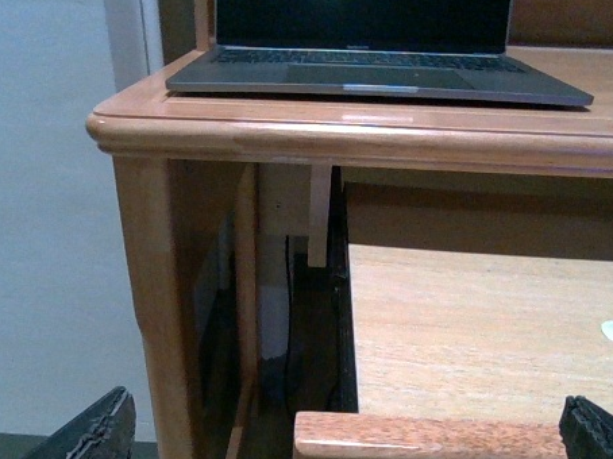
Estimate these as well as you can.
- what sideways move puts the gripper in line with the desk leg located at x=151, y=191?
- It comes to 10.5 cm left.
- how far forward must the claw go to be level with the desk leg located at x=151, y=191
- Something like 26.5 cm.
